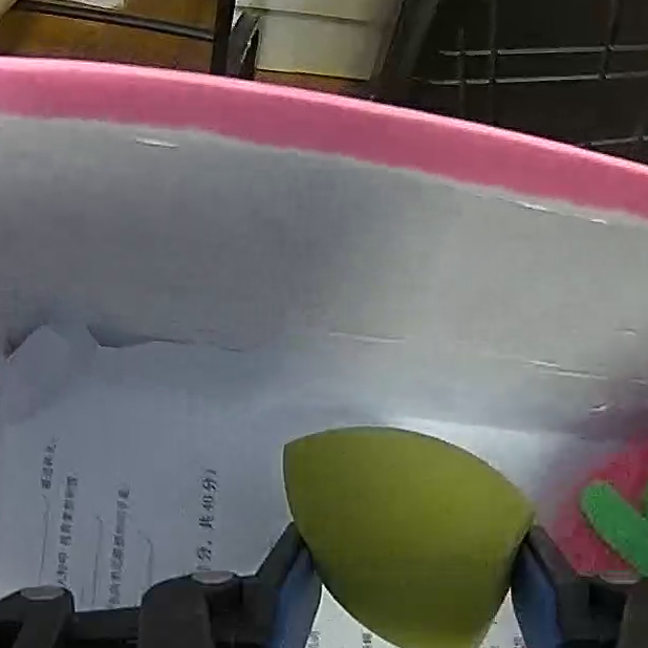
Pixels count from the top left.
<question>Considering the gripper fingers open to 3 inches, is the olive-green soft sponge too wide to fit between them?
(A) No
(B) Yes</question>
<answer>A</answer>
<question>What camera-frame translation would place the olive-green soft sponge @ (x=405, y=539) exactly where the pink box @ (x=362, y=119) is (left/right, up/down, forward/back)?
(A) 0 inches to the left; 3 inches down; 1 inch back
(B) 0 inches to the left; 3 inches up; 1 inch back</question>
<answer>B</answer>
